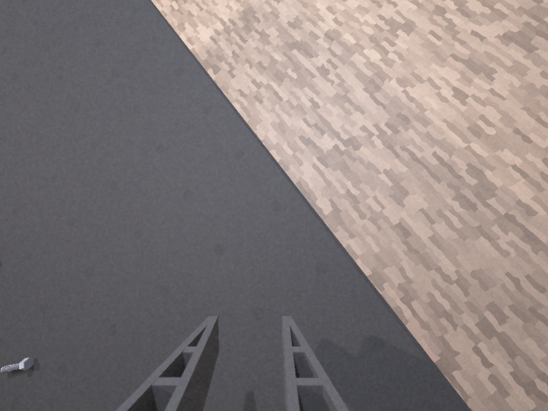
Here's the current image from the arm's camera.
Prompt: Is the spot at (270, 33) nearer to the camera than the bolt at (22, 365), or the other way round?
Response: the bolt at (22, 365)

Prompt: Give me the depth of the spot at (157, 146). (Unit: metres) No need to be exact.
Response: approximately 0.19 metres

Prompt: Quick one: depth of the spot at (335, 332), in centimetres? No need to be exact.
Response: approximately 13 centimetres

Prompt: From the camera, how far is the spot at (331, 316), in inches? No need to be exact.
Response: approximately 5 inches

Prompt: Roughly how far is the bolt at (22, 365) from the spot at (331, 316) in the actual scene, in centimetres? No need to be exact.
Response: approximately 20 centimetres

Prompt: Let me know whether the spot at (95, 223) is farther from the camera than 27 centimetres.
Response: no

